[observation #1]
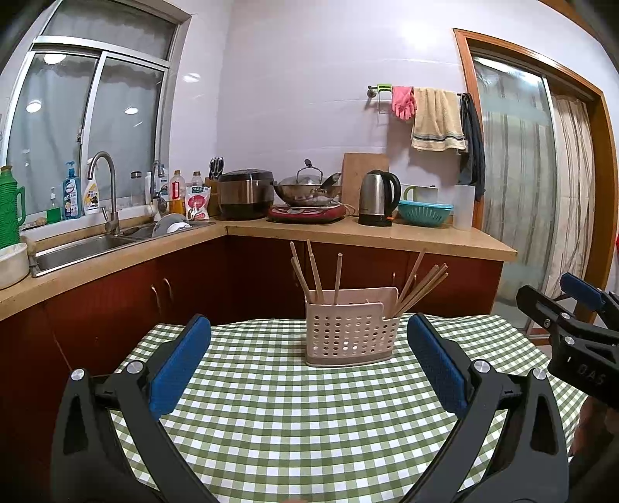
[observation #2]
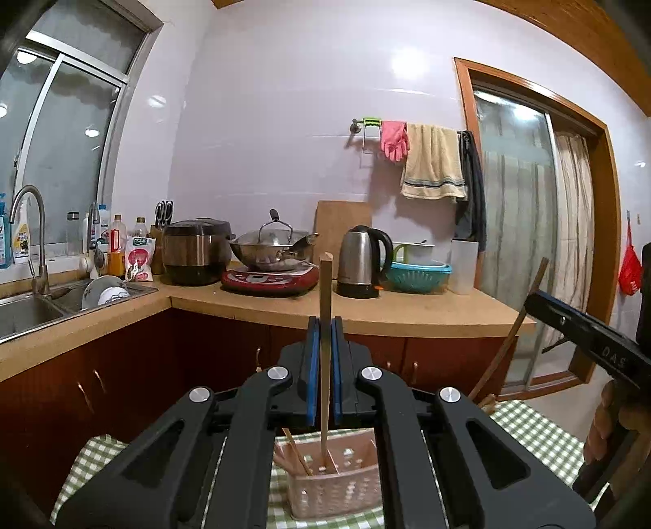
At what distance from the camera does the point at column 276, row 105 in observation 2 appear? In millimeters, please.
The point at column 276, row 105 in observation 2 sits 1140 millimetres from the camera.
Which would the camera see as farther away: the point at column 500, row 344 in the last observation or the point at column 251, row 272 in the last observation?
For the point at column 500, row 344 in the last observation versus the point at column 251, row 272 in the last observation, the deeper object is the point at column 251, row 272 in the last observation.
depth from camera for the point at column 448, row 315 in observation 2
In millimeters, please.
The point at column 448, row 315 in observation 2 appears at a camera distance of 631 millimetres.
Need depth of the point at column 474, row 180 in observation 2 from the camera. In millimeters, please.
Measured from the camera, the point at column 474, row 180 in observation 2 is 947 millimetres away.
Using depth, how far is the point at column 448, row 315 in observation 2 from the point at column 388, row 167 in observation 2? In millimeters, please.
The Euclidean distance from the point at column 448, row 315 in observation 2 to the point at column 388, row 167 in observation 2 measures 757 millimetres.
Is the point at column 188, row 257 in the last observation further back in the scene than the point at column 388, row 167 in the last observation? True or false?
false
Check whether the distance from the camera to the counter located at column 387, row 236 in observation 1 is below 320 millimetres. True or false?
false
